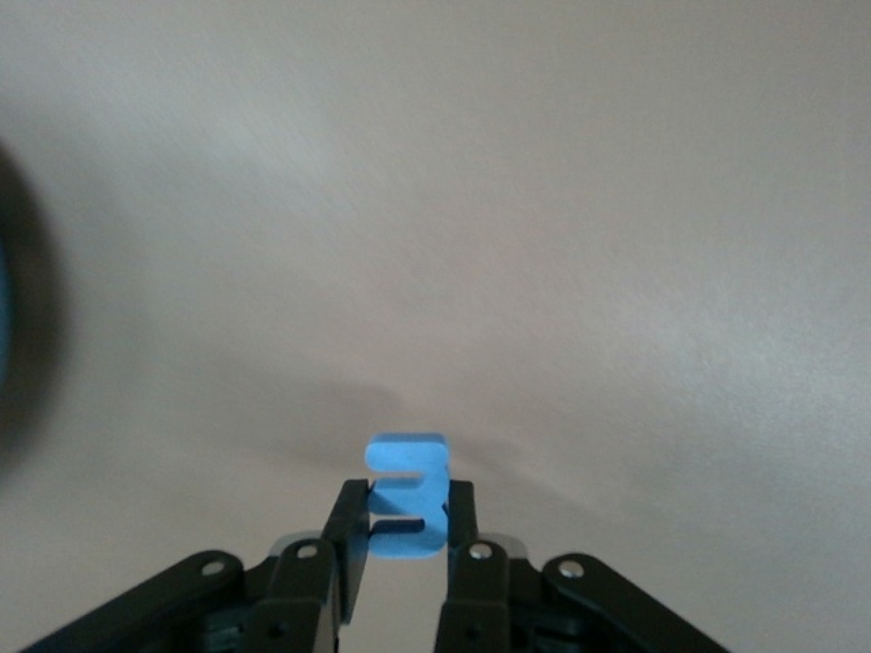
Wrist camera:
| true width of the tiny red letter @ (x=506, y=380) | not in view |
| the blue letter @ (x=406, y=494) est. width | 2.3 centimetres |
